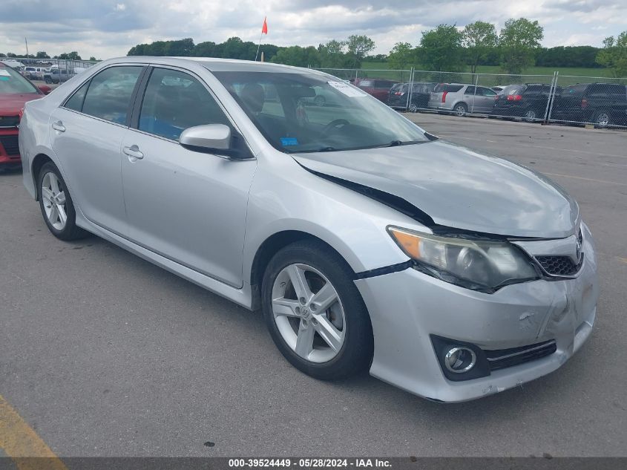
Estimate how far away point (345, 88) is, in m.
4.258
